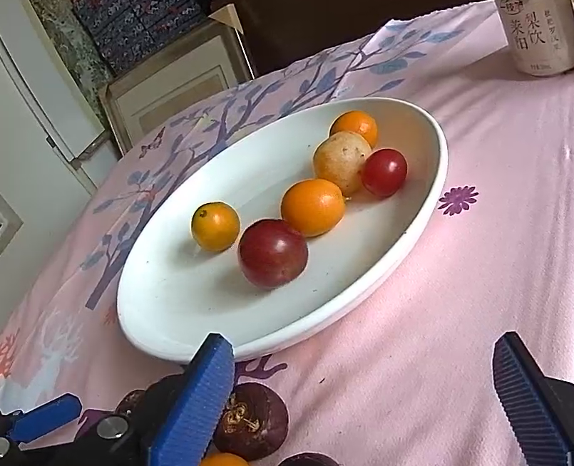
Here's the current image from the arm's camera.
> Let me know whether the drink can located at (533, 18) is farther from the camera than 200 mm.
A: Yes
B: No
A
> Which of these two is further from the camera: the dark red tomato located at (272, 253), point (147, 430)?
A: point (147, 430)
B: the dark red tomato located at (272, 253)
B
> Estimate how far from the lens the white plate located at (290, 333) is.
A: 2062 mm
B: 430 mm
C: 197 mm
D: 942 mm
C
